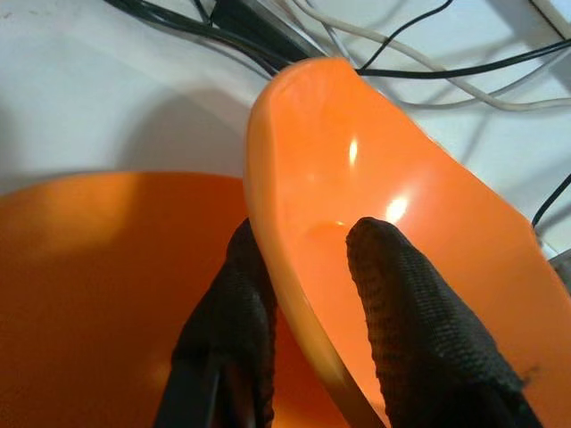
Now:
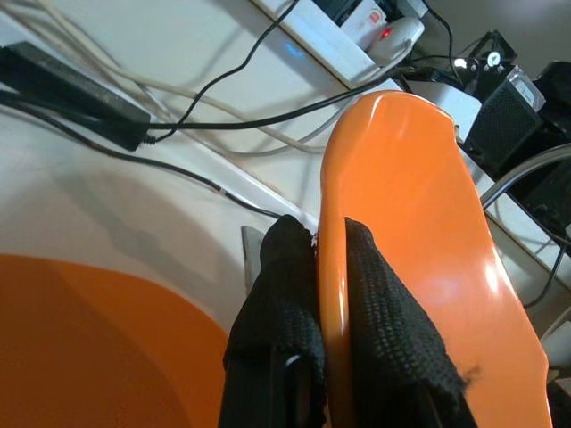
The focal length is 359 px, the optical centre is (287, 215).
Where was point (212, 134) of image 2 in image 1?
[385, 82]
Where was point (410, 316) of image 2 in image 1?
on the gripper
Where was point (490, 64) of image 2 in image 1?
out of view
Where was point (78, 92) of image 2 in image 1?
[275, 33]
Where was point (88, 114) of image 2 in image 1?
[281, 56]
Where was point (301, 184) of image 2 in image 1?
[469, 142]
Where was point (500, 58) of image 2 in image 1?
out of view
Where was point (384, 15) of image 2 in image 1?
out of view
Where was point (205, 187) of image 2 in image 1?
hidden
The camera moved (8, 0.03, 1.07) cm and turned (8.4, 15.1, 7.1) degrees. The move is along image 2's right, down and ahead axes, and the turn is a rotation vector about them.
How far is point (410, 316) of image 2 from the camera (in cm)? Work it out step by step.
Same point in image 1: it moves with the camera, so can't triangulate
Depth by eye ≈ 6.0 cm
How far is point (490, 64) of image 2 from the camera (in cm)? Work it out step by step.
Same point in image 1: out of view, so can't triangulate
Depth by eye ≈ 68.4 cm
